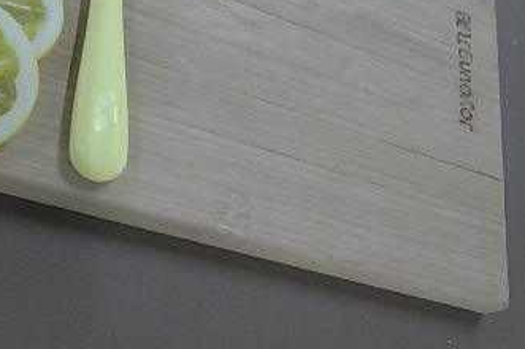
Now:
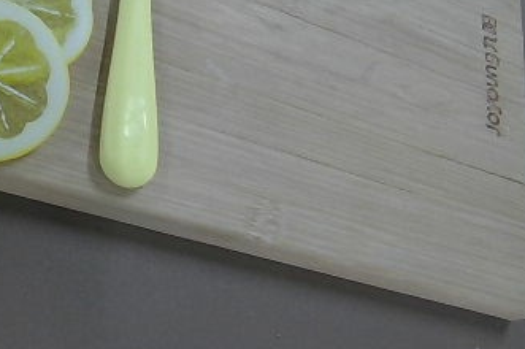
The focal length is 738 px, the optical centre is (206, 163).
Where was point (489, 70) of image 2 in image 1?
[462, 66]
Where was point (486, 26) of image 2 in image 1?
[460, 22]
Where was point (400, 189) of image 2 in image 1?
[372, 183]
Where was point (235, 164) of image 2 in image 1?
[207, 158]
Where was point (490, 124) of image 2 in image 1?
[463, 119]
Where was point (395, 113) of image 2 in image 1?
[368, 108]
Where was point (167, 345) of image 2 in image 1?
[138, 337]
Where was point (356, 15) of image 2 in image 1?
[329, 11]
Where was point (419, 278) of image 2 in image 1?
[390, 271]
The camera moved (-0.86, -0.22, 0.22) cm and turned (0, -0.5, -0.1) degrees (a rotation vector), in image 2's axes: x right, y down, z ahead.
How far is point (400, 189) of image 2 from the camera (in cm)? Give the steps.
Same point in image 1: (372, 183)
Lens distortion: small
Without the rotation = (372, 183) rotated by (0, 0.5, 0.1) degrees = (379, 183)
Shift in x = 379 - 400 = -21 px
Pixels from centre = 379 - 206 = 173 px
Depth = (focal length * move right - pixels from centre * move ahead) / shift = (738 * (-0.86) - 173 * 0.22) / (-21) = (-634.68 - 38.06) / (-21) = -672.74 / (-21) = 32.0 cm
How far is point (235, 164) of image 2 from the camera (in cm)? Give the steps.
Same point in image 1: (207, 158)
Lens distortion: small
Without the rotation = (207, 158) rotated by (0, 0.5, 0.1) degrees = (213, 158)
Shift in x = 213 - 235 = -22 px
Pixels from centre = 213 - 206 = 7 px
Depth = (focal length * move right - pixels from centre * move ahead) / shift = (738 * (-0.86) - 7 * 0.22) / (-22) = (-634.68 - 1.54) / (-22) = -636.22 / (-22) = 28.9 cm
